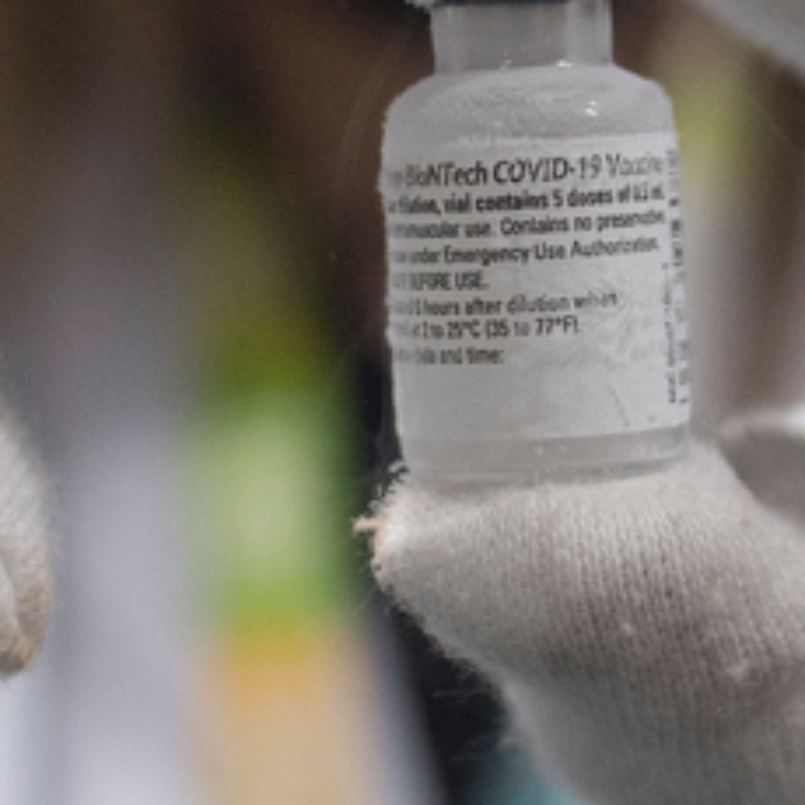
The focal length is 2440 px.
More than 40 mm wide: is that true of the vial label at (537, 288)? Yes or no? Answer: no
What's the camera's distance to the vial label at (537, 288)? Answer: about 13 cm
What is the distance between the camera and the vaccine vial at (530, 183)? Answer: about 13 cm
